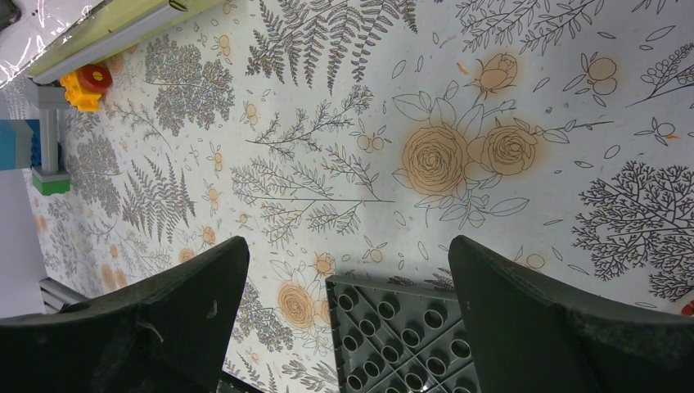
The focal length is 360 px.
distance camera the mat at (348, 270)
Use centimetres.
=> 25.8 centimetres
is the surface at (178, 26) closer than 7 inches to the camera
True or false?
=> False
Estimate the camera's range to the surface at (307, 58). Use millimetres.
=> 241 millimetres
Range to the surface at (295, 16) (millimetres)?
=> 239 millimetres
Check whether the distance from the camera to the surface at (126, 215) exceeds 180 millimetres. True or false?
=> True
